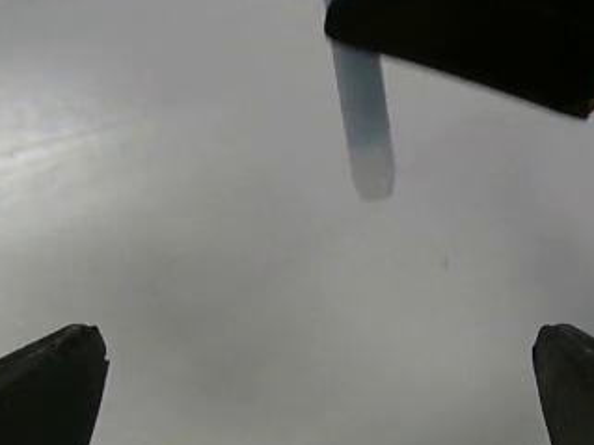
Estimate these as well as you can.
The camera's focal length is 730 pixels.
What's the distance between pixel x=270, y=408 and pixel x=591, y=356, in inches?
approx 9.7 inches
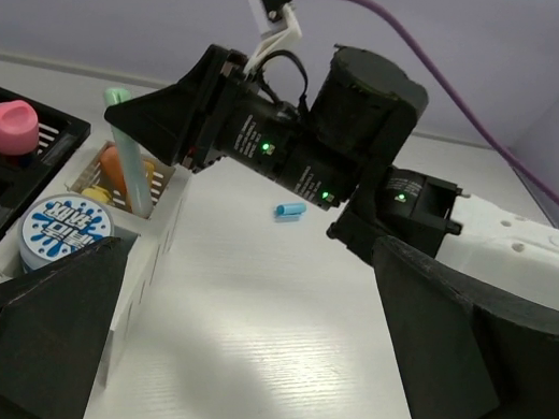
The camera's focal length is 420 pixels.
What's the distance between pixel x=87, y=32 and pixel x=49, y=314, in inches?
approx 26.7 inches
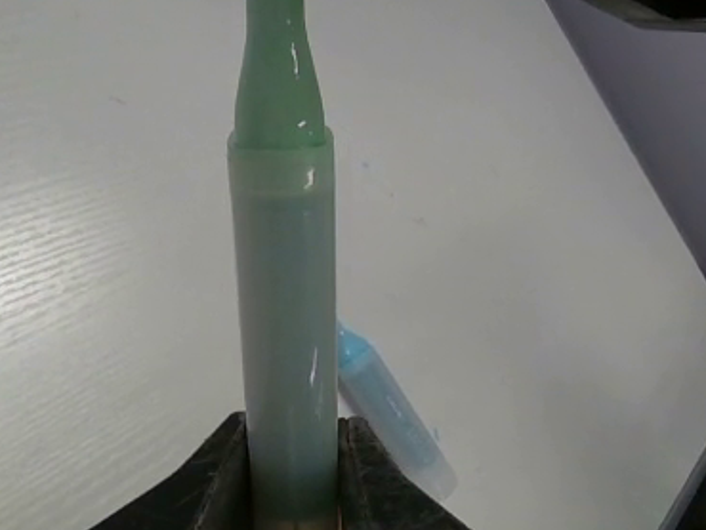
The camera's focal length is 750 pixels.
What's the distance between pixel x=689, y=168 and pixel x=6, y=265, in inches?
approx 23.3 inches
